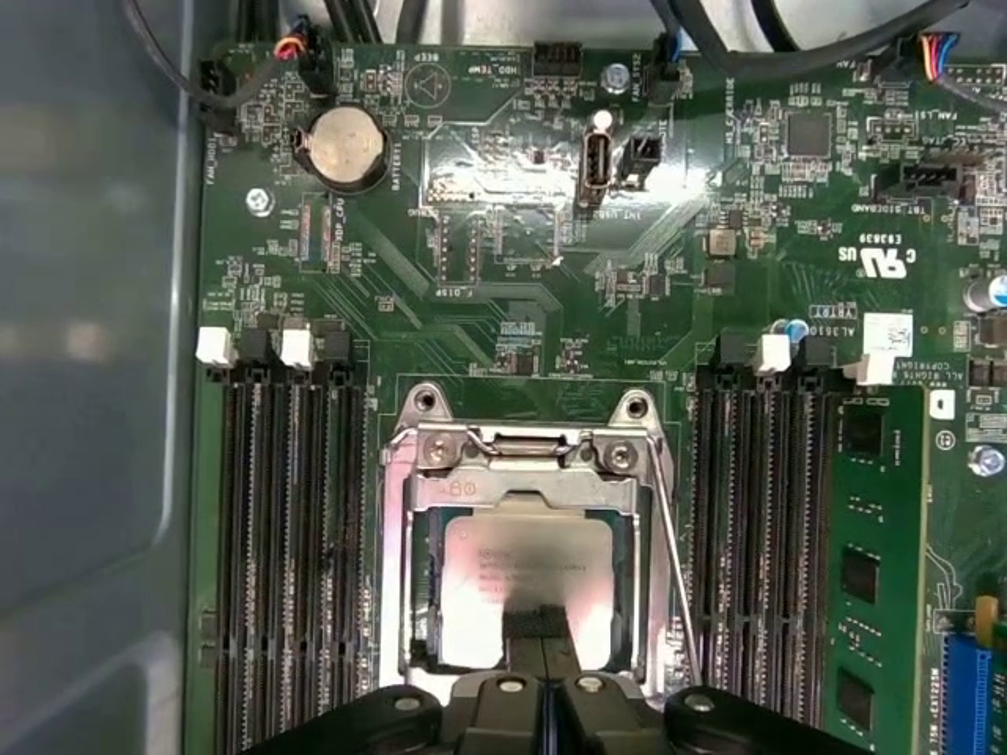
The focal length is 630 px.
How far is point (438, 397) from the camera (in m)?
0.165
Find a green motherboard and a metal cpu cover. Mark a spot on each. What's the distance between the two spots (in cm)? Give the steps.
Green motherboard: at (820, 213), depth ~ 16.5 cm
Metal cpu cover: at (532, 510), depth ~ 15.8 cm
Offset across the image ~ 10.9 cm
Depth offset = 16.5 - 15.8 = 0.7 cm
Distance = sqrt(offset across the image**2 + depth offset**2) = sqrt(10.9**2 + 0.7**2) = 10.9 cm
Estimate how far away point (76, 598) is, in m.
0.128
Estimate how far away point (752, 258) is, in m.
0.165
